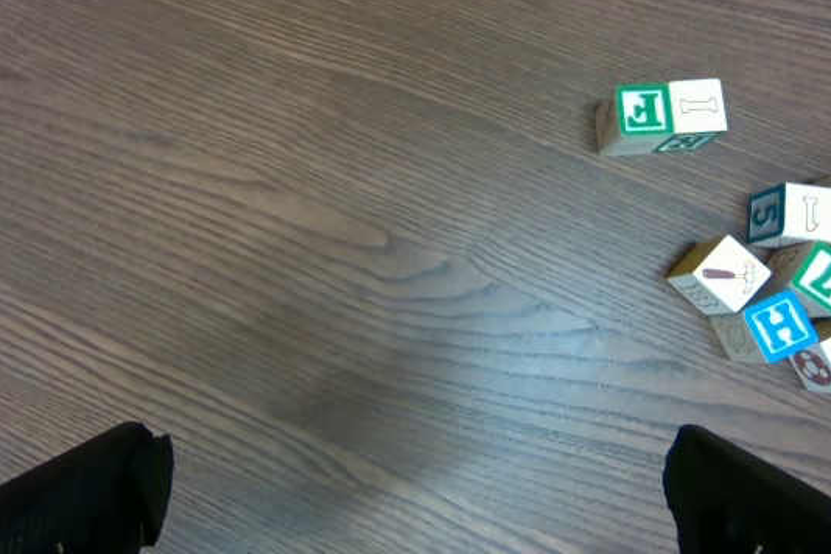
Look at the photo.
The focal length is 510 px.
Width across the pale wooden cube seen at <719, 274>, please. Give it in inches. Approx. 1.5 inches.
